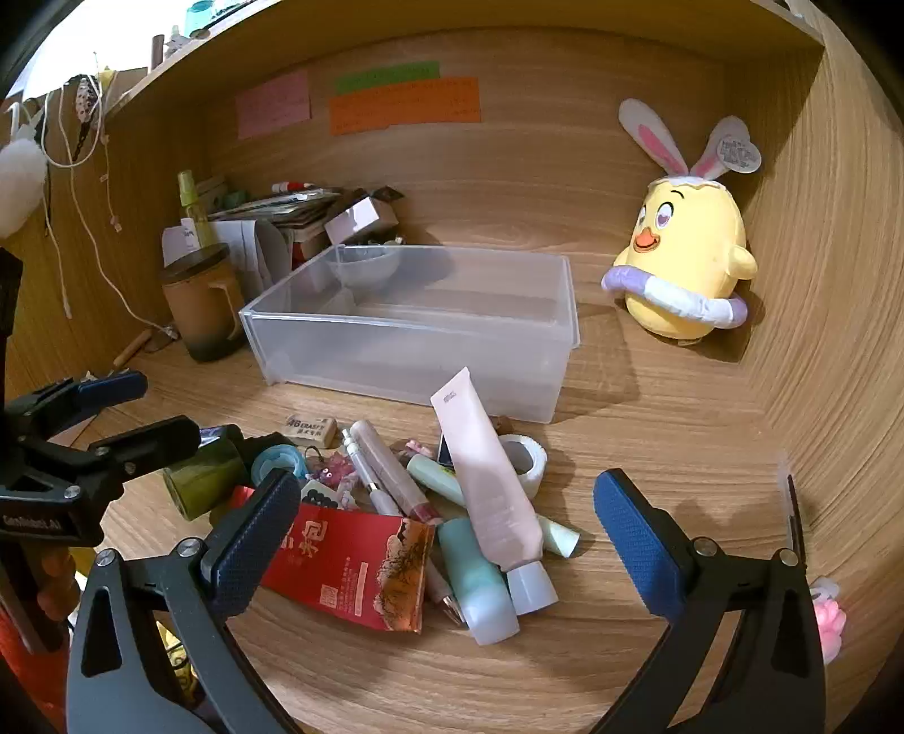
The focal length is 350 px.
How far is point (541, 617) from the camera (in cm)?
14.0
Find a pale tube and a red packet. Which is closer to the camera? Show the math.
Pale tube: at (507, 528), depth: about 16.1 cm
Red packet: at (356, 567), depth: about 13.8 cm
Compare the depths: 13.8 < 16.1
Answer: red packet
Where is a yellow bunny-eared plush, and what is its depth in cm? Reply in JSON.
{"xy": [689, 240], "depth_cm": 24.3}
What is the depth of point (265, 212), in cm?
33.6
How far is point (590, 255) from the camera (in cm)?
41.4
